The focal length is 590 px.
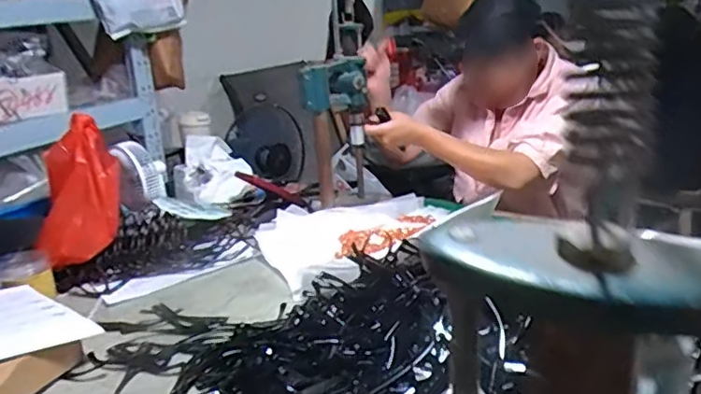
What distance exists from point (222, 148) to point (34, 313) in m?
0.727

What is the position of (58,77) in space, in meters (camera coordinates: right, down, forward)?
(-0.637, -0.260, 1.297)

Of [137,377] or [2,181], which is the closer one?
[137,377]

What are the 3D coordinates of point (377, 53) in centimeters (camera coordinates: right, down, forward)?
(6.2, -33.5, 138.8)

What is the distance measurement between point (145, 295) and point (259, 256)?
0.226m

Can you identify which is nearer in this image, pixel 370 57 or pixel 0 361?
pixel 0 361

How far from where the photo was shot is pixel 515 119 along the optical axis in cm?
141.2

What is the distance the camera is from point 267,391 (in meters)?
0.748

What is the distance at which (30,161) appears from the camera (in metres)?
1.205

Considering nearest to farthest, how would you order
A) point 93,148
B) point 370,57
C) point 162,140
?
point 93,148, point 370,57, point 162,140

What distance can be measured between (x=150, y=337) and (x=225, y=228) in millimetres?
396

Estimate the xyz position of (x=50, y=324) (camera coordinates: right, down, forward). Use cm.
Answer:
(-42.6, 18.1, 84.2)

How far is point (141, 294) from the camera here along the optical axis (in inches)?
42.71

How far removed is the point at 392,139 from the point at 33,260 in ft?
2.422

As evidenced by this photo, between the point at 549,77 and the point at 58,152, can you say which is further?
the point at 549,77

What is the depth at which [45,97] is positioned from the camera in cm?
125.8

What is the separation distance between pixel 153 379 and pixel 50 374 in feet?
0.460

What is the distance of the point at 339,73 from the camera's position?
1.292 m

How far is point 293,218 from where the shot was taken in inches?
48.60

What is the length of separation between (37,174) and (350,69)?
2.245 feet

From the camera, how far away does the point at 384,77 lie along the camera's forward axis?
4.737ft

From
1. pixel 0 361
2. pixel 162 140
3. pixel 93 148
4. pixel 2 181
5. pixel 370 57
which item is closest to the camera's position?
pixel 0 361

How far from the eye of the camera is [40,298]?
91.4cm
